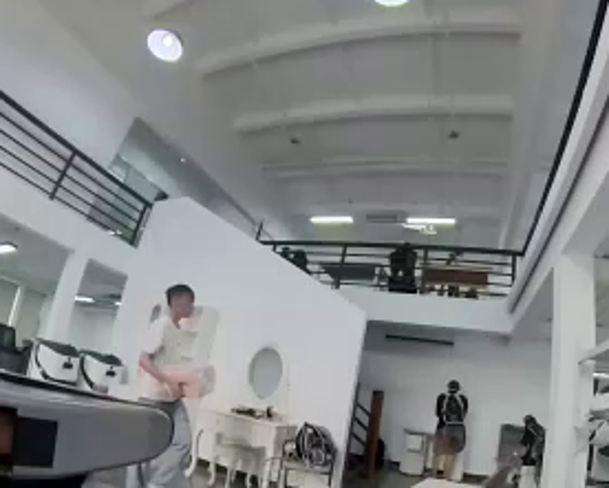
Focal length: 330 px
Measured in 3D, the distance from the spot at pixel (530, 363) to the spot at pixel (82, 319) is 8.12 metres.
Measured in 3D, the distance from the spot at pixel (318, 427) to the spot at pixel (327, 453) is 0.27 metres.
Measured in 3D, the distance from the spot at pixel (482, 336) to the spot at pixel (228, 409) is 4.17 metres.
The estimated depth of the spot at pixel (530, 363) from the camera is 4.39 metres.
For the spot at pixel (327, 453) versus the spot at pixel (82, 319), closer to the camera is the spot at pixel (327, 453).
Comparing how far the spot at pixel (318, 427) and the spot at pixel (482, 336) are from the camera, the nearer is the spot at pixel (318, 427).
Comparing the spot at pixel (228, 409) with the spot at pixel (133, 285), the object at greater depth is the spot at pixel (133, 285).
